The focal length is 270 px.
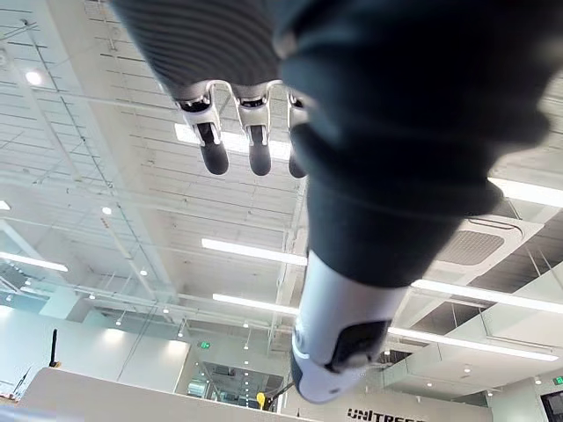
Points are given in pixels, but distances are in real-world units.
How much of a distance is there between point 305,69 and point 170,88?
0.179 feet

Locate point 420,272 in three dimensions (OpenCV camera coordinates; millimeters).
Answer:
(32, 13, 65)

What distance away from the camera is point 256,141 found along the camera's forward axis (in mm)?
155

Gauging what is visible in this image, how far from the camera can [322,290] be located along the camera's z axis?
0.230 ft

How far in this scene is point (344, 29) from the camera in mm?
43

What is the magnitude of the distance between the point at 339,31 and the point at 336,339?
0.070m

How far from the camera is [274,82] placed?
0.268 feet

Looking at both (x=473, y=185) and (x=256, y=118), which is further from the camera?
(x=256, y=118)

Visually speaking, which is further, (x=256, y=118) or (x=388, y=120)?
(x=256, y=118)

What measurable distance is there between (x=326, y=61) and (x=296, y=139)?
0.017 metres

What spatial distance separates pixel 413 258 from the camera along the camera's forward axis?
0.059m

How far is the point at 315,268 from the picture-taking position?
0.227 feet

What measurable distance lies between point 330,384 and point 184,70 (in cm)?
10.3

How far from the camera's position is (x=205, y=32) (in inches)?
2.37

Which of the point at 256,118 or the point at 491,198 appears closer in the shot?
the point at 491,198

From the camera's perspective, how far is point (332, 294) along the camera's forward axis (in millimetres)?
68

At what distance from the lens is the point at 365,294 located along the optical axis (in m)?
0.065

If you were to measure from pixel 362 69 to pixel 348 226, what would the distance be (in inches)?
1.13

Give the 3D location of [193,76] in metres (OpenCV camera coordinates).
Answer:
(-0.027, -0.040, 0.075)

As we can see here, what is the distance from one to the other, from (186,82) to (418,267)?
0.080 metres

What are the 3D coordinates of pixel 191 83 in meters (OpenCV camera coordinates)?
(-0.029, -0.040, 0.078)
